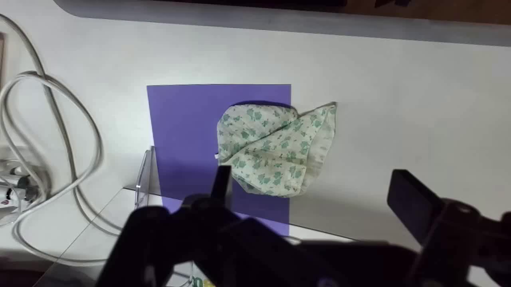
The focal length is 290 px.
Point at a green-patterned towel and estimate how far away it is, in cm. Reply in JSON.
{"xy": [274, 140], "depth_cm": 51.3}
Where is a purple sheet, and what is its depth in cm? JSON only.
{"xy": [189, 107], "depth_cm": 53.4}
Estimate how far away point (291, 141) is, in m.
0.530
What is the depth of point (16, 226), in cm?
61.6
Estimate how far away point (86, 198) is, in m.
0.599
